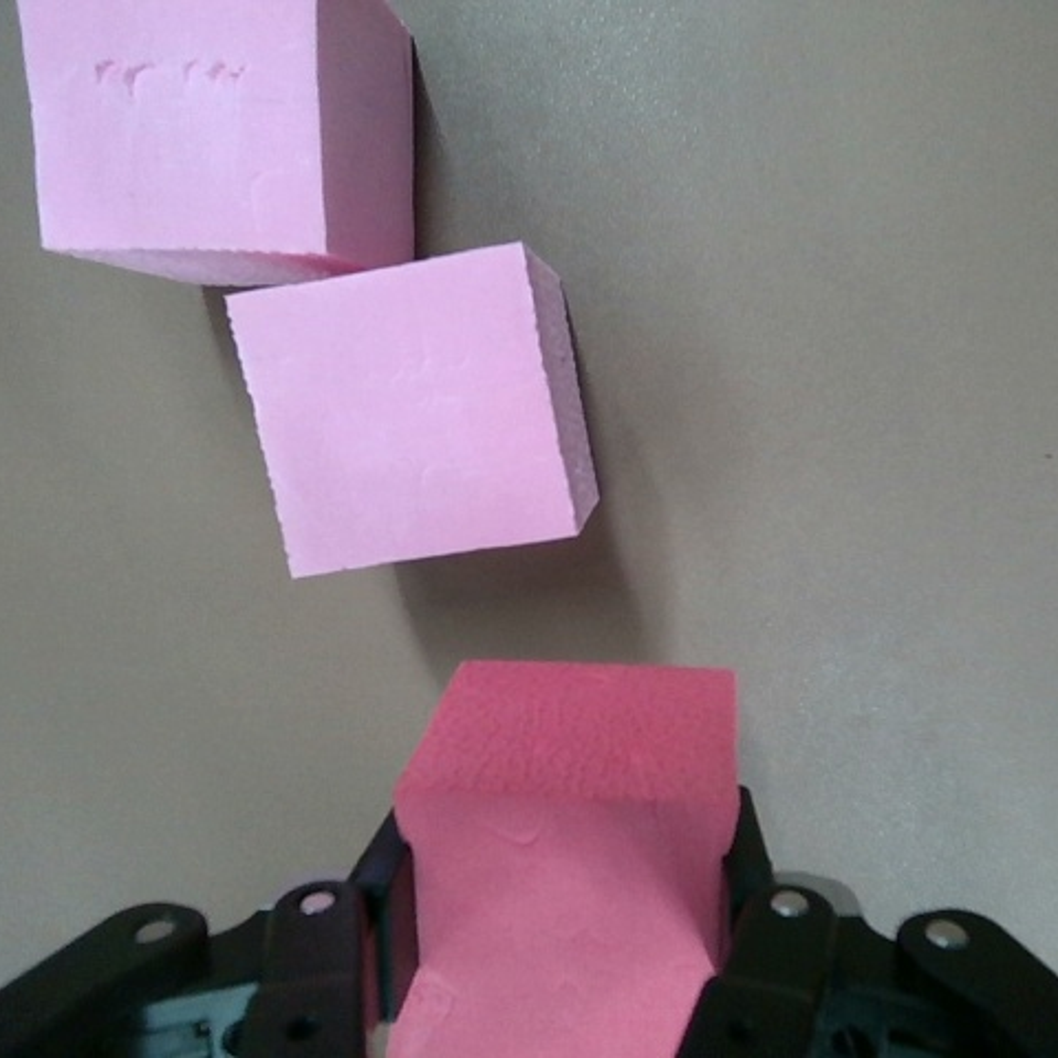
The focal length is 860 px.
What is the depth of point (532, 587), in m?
0.241
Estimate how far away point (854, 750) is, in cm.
24.4
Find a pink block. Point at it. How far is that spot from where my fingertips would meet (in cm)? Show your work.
Where the fingertips would meet: at (574, 861), depth ≈ 16.4 cm
Pink block: at (221, 142), depth ≈ 16.7 cm
Forward = object depth - fingertip depth = 16.7 - 16.4 = 0.3 cm
Right of the fingertips ≈ -7.0 cm
Down from the fingertips ≈ -14.0 cm
Distance = sqrt(forward^2 + right^2 + down^2) = sqrt(0.3^2 + (-7.0)^2 + (-14.0)^2) = 15.7 cm
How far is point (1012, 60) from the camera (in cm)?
21.0
